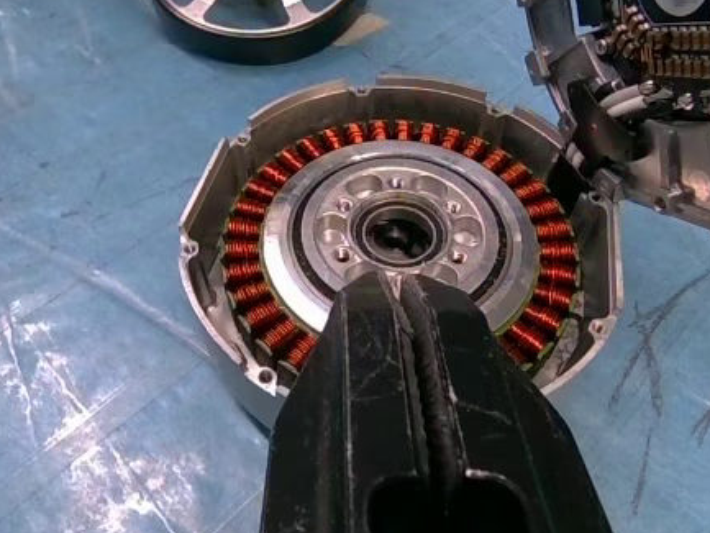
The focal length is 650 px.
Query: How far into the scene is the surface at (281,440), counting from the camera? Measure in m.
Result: 0.07
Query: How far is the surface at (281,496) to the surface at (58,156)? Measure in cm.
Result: 17
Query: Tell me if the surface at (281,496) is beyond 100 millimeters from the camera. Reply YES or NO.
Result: NO
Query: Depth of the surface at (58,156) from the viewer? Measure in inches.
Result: 8
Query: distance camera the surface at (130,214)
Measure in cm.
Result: 18
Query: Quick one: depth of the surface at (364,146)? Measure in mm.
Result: 160
